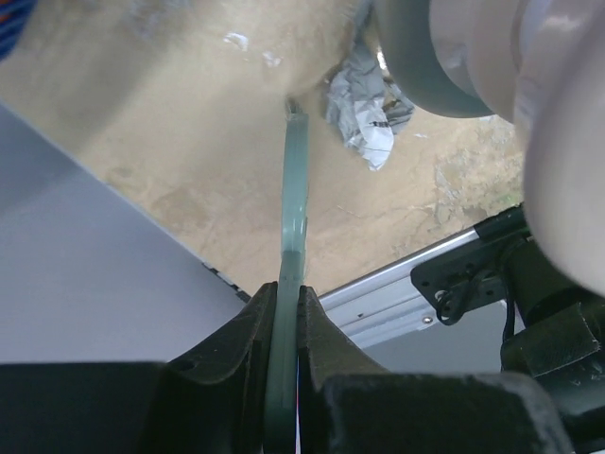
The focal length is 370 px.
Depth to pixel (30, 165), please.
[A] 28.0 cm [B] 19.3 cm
A
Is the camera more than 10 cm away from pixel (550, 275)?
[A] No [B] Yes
B
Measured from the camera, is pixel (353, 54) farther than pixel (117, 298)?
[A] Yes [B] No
B
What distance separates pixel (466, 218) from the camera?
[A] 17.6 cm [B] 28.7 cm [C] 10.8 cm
B
